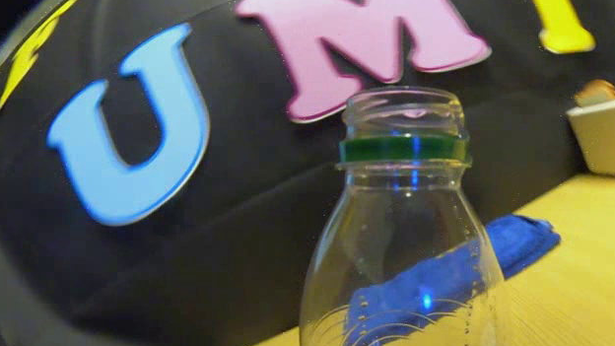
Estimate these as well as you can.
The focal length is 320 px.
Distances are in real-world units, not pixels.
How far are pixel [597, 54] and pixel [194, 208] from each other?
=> about 30.3in
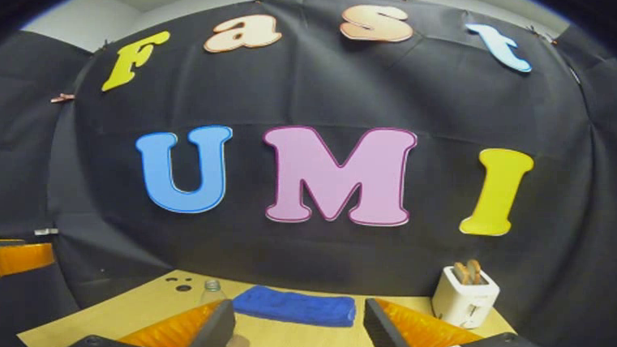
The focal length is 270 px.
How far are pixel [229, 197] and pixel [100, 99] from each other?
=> about 30.1in
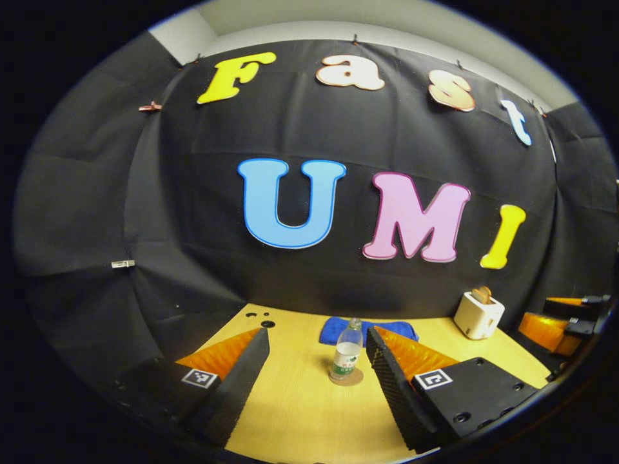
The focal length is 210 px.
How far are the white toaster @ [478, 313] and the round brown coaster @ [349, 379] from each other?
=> about 20.4in
